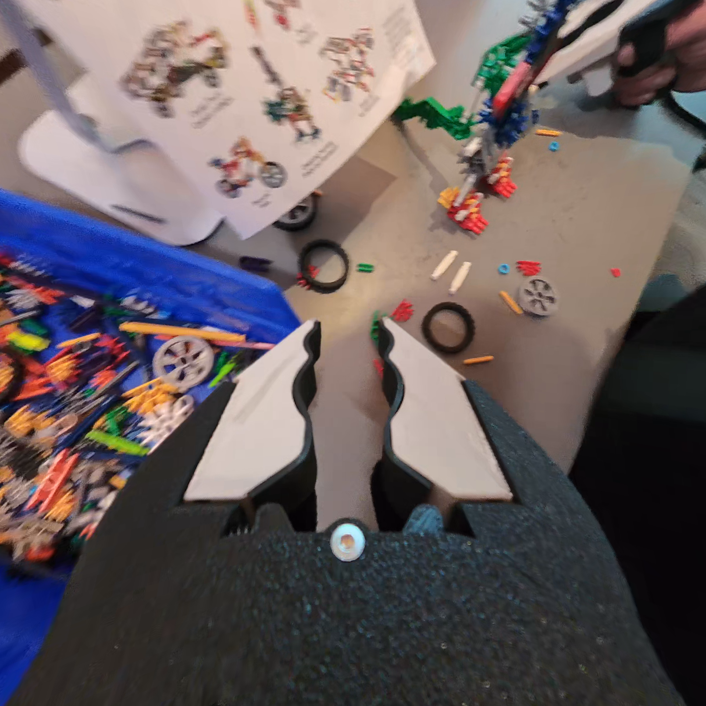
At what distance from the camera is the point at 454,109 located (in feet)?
0.789

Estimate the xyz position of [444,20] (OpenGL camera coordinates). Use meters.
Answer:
(0.100, 0.363, -0.323)

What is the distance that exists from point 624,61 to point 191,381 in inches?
18.18

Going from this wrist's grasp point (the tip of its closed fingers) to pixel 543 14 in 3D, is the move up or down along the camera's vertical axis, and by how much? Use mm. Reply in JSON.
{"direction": "up", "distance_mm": 171}

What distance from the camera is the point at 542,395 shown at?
0.848ft

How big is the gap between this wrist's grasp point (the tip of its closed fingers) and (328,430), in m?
0.114

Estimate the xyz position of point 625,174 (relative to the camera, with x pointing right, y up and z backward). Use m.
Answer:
(0.289, 0.189, -0.314)

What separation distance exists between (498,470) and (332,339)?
0.190m

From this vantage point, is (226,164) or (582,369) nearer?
(226,164)

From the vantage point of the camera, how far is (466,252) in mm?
276

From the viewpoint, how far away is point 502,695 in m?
0.037

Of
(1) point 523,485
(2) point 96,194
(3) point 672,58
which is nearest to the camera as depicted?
(1) point 523,485

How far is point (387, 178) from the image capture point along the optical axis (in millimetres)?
280

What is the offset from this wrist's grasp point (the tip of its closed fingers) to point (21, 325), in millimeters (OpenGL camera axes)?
(-241, 5, -63)

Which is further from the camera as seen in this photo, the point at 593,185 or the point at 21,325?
the point at 593,185

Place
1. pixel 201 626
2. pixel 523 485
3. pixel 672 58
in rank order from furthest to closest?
pixel 672 58
pixel 523 485
pixel 201 626

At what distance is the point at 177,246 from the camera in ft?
0.808

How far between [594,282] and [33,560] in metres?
0.485

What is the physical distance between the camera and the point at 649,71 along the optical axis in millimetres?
287

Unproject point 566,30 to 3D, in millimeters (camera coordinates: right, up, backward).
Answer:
(199, 301, -276)

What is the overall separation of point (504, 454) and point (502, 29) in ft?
1.585

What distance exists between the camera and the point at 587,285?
284 millimetres

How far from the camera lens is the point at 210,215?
0.249m

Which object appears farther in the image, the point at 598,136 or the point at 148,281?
the point at 598,136

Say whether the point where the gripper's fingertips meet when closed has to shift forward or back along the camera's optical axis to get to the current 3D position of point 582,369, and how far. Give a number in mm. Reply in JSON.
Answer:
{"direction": "forward", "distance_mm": 115}

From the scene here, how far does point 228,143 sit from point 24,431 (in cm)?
23.1

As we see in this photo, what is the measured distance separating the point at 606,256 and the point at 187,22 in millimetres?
364
